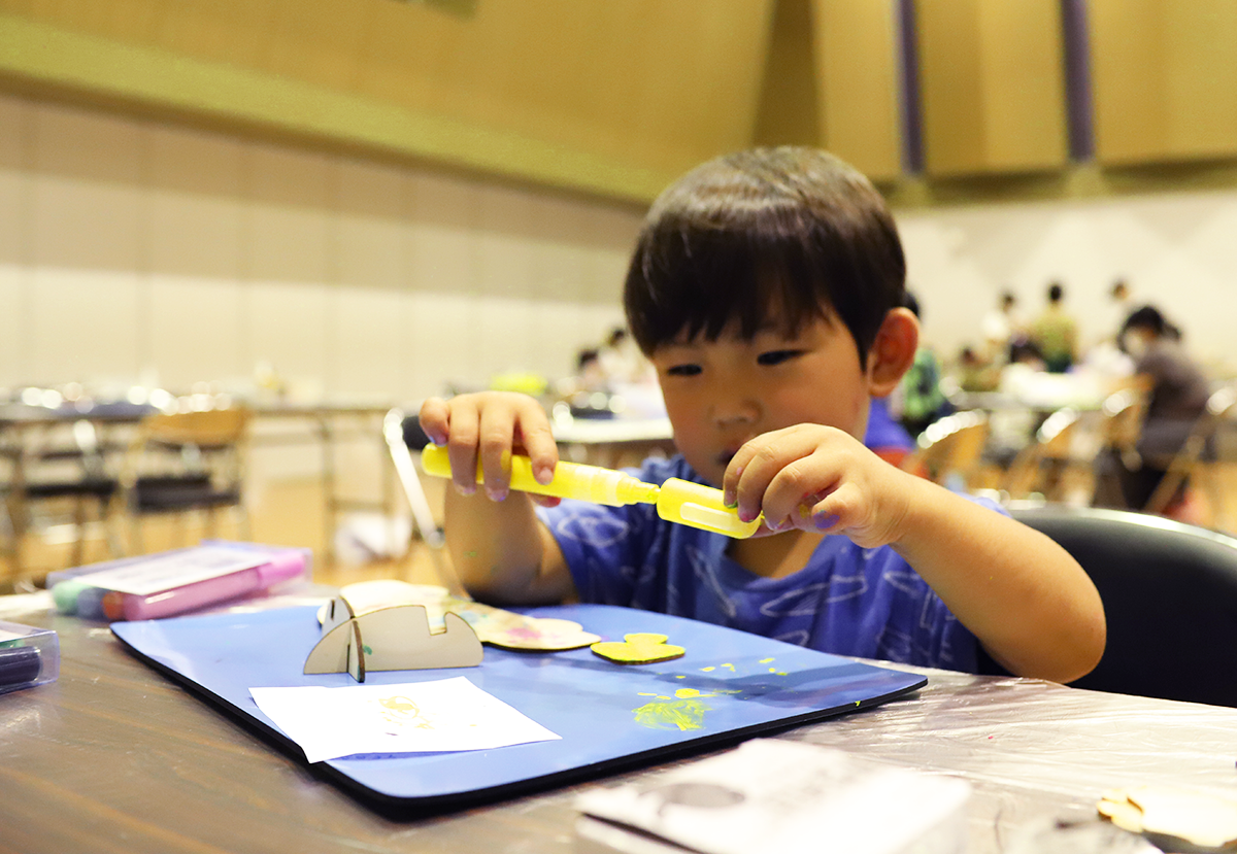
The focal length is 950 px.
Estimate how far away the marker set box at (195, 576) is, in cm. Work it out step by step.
Opposite edges: (55, 603), (311, 553)
Real span parallel to the image plane: about 22.2 cm
Span in pixels = sqrt((311 - 55)^2 + (603 - 553)^2) = 261 px
Depth = focal length * real span / span in pixels = 950 * 22.2 / 261 = 80.8 cm
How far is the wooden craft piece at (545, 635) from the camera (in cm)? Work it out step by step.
Opposite edges: (475, 631), (599, 636)
Real span parallel to the image plane: about 8.6 cm
Span in pixels = sqrt((599 - 475)^2 + (636 - 631)^2) = 124 px
Depth = focal length * real span / span in pixels = 950 * 8.6 / 124 = 65.9 cm
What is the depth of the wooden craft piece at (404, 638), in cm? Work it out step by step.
Opposite edges: (320, 638), (483, 658)
Real span parallel to the image plane: about 10.1 cm
Span in pixels = sqrt((483 - 320)^2 + (658 - 638)^2) = 164 px
Depth = focal length * real span / span in pixels = 950 * 10.1 / 164 = 58.5 cm
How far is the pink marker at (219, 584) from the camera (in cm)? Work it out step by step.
Opposite edges: (102, 610), (302, 551)
Real span parallel to the image plane: about 17.4 cm
Span in pixels = sqrt((302 - 102)^2 + (610 - 551)^2) = 209 px
Depth = focal length * real span / span in pixels = 950 * 17.4 / 209 = 79.1 cm
